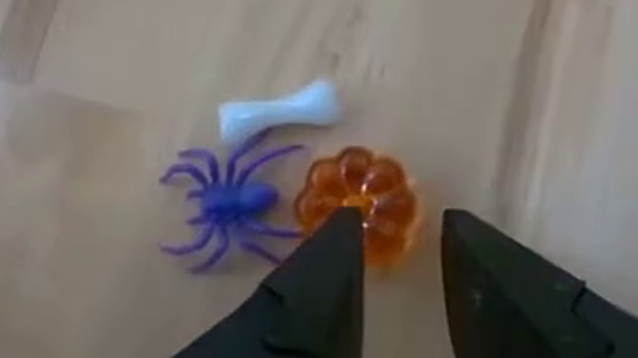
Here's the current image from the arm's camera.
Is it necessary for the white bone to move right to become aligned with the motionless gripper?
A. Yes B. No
A
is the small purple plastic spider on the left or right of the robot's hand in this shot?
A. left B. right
A
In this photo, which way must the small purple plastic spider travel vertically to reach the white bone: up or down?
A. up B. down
A
